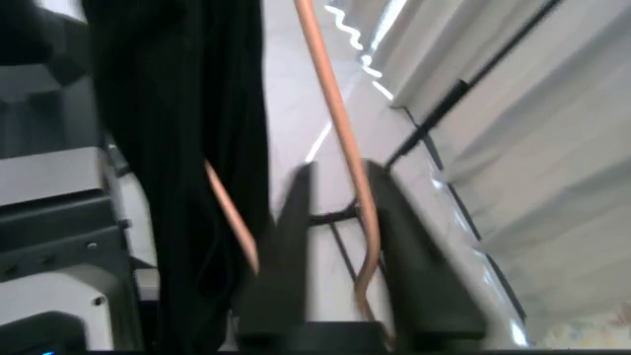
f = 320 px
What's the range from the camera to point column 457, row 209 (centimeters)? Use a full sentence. Point column 457, row 209 lies at roughly 162.3 cm from the camera.
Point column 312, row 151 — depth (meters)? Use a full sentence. Seen from the camera, point column 312, row 151 lies at a depth of 1.493 m.
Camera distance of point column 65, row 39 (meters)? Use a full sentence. Point column 65, row 39 appears at a camera distance of 0.371 m.
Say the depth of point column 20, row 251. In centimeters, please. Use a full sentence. Point column 20, row 251 appears at a camera distance of 28.1 cm.
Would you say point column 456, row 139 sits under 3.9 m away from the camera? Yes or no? yes
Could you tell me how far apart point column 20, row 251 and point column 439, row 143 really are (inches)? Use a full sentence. From point column 20, row 251 to point column 439, row 143 it is 71.0 in.
